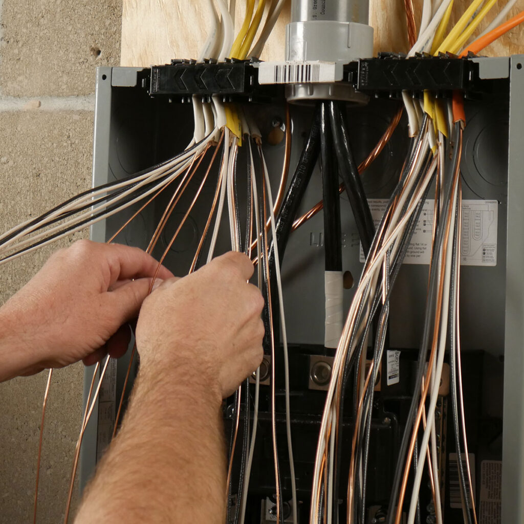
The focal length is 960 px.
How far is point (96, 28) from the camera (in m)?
1.078
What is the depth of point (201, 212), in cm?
91.3
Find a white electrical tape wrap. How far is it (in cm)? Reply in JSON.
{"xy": [333, 307], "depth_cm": 83.1}
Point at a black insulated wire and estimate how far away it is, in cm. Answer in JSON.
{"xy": [329, 193], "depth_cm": 82.9}
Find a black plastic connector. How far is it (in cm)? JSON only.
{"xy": [412, 73], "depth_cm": 76.3}
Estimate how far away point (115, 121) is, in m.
0.857
